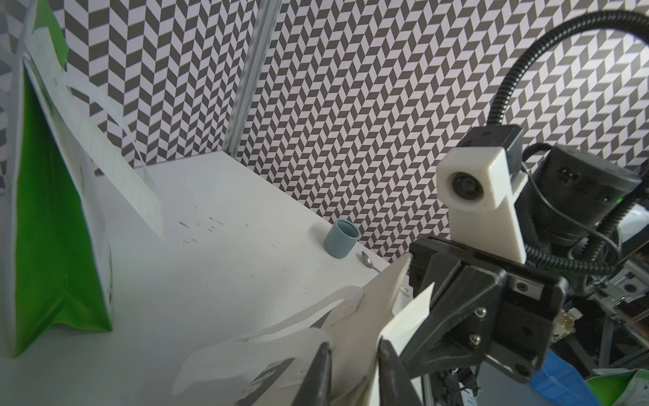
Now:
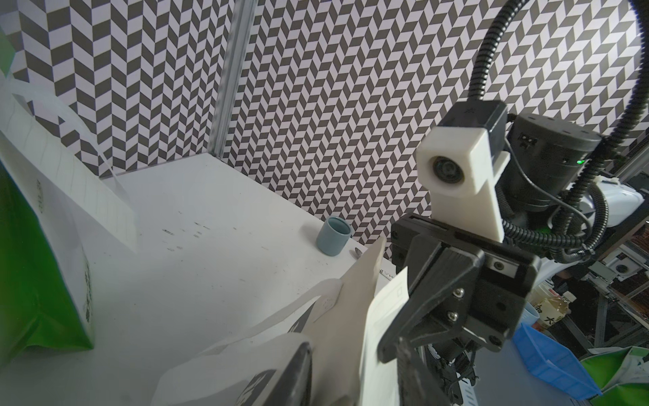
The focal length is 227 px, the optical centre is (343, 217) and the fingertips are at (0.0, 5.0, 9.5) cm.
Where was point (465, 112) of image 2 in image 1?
[484, 134]
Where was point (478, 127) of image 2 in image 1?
[495, 146]
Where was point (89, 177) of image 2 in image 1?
[126, 168]
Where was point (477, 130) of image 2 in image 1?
[495, 148]
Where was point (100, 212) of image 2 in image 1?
[135, 199]
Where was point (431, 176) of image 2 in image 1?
[450, 192]
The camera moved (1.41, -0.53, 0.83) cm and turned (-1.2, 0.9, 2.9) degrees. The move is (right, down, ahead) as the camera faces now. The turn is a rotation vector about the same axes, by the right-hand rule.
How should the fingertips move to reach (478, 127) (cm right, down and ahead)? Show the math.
In image 1: (495, 146)
Lens distortion: small
Corrected for the turn = (495, 146) rotated by (1.2, -0.9, -2.9) degrees = (487, 134)
Parallax in x = 487 − 478 = 9 px, too small to triangulate
Depth by eye ≈ 12.1 cm
Right of the camera ≈ 7.1 cm
Down from the camera ≈ -4.5 cm
Offset = (right, down, depth) − fingertips = (7.1, -4.5, 12.1) − (0.0, 5.0, 9.5) = (7.1, -9.5, 2.6) cm
Between the fingers? no
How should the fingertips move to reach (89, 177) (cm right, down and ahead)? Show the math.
In image 1: (126, 168)
Lens distortion: small
Corrected for the turn = (126, 168) rotated by (1.2, -0.9, -2.9) degrees = (116, 174)
Parallax in x = 116 − 89 = 27 px
Pixels from centre = 116 − 343 = -227 px
Depth = (focal length × move right − pixels from centre × move ahead) / parallax = (227 × 1.41 − (-227) × 0.83) / 27 = (320.07 − (-188.41)) / 27 = 508.48 / 27 = 18.8 cm
Right of the camera ≈ -21.2 cm
Down from the camera ≈ -3.1 cm
Offset = (right, down, depth) − fingertips = (-21.2, -3.1, 18.8) − (0.0, 5.0, 9.5) = (-21.2, -8.1, 9.3) cm
Between the fingers? no
